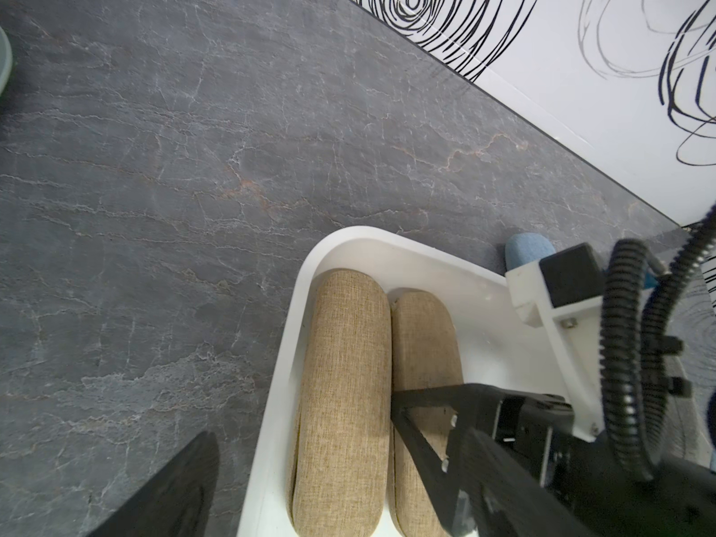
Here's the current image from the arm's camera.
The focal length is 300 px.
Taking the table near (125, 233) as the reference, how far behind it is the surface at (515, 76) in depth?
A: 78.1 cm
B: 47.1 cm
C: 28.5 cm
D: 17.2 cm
C: 28.5 cm
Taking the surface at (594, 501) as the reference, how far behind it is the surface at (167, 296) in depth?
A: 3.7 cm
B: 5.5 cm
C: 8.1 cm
C: 8.1 cm
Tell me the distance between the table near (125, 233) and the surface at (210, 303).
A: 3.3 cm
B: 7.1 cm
B: 7.1 cm
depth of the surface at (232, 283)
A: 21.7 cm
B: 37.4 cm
A: 21.7 cm
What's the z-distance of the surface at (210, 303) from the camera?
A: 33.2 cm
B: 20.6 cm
B: 20.6 cm
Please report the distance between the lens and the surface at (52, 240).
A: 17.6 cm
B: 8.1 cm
A: 17.6 cm
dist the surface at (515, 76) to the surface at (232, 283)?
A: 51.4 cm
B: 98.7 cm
A: 51.4 cm
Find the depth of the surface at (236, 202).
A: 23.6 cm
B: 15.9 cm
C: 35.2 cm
A: 23.6 cm
